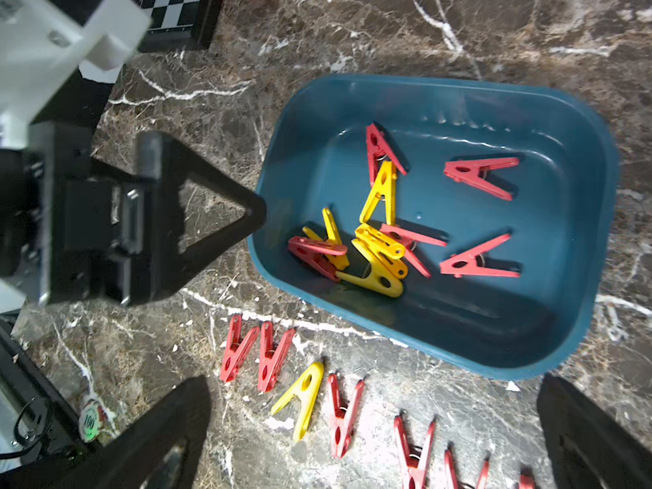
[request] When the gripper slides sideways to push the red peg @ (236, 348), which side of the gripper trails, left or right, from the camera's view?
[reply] right
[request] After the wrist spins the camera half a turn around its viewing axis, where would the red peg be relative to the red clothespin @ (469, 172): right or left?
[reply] right
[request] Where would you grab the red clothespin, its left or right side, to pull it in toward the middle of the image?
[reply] left
